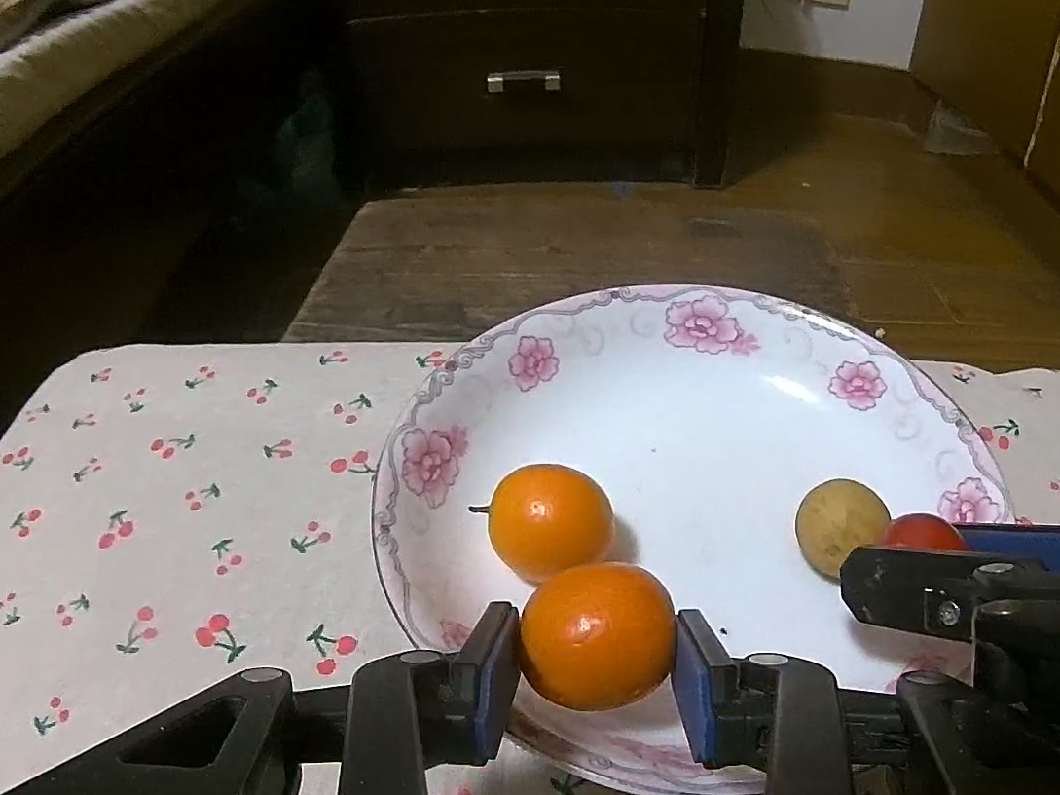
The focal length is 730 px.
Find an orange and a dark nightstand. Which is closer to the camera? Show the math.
Orange: pixel (595, 641), depth ≈ 13.6 cm
Dark nightstand: pixel (535, 8), depth ≈ 77.3 cm
Comparison: 13.6 < 77.3
Answer: orange
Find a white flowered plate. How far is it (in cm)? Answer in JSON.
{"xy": [703, 404], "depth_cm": 25.7}
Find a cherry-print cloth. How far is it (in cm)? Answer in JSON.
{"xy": [163, 527], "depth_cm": 21.9}
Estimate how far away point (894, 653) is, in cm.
18.8
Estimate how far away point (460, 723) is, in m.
0.10
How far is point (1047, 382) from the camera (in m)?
0.28
